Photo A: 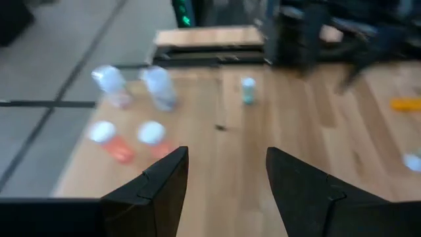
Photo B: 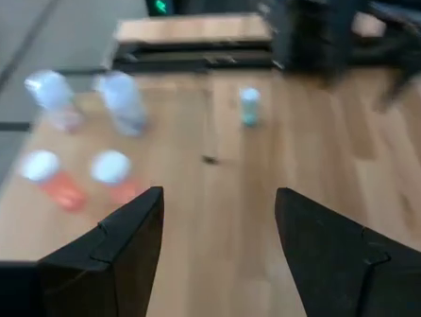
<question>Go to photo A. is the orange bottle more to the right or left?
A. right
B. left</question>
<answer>B</answer>
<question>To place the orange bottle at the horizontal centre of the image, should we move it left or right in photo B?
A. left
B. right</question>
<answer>B</answer>
